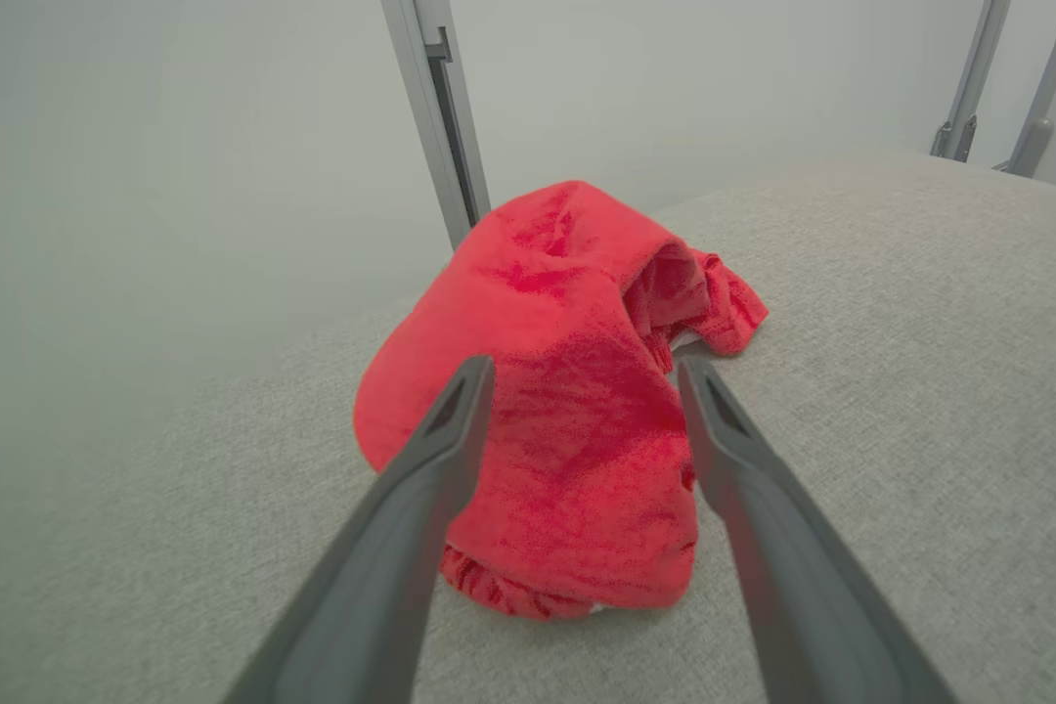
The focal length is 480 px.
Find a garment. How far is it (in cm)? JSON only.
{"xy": [572, 286], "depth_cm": 12.9}
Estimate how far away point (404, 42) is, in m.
0.48
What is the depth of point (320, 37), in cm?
44.2
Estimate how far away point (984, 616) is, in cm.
14.2
